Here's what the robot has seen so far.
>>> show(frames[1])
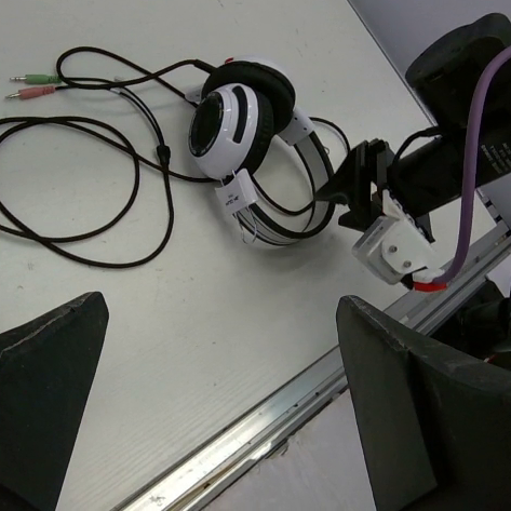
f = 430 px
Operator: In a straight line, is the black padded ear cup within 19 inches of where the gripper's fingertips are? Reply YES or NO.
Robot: YES
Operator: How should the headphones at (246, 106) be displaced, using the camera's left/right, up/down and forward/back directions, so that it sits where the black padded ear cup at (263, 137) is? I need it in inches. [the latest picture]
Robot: right 0.6 inches, down 1.1 inches and forward 0.3 inches
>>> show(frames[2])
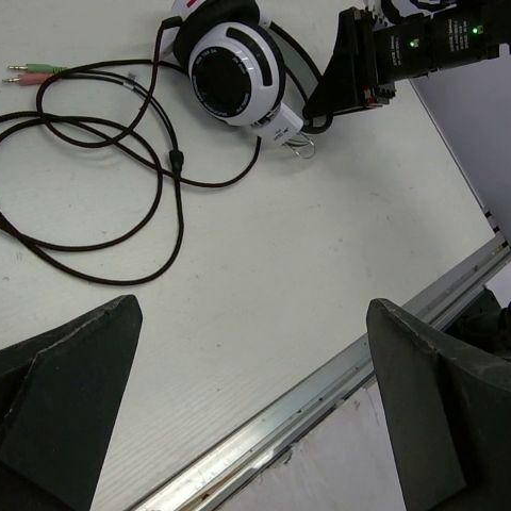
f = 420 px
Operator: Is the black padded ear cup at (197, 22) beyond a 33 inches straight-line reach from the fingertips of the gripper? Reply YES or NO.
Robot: NO
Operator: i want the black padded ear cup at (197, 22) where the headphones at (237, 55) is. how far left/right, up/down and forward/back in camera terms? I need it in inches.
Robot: right 1.5 inches, down 1.6 inches and back 0.6 inches
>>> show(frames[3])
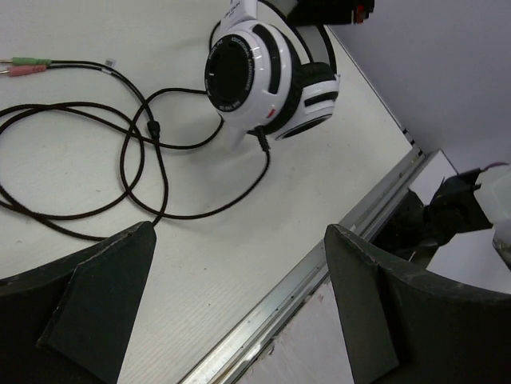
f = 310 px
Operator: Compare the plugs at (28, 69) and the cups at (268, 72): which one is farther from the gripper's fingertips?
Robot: the plugs
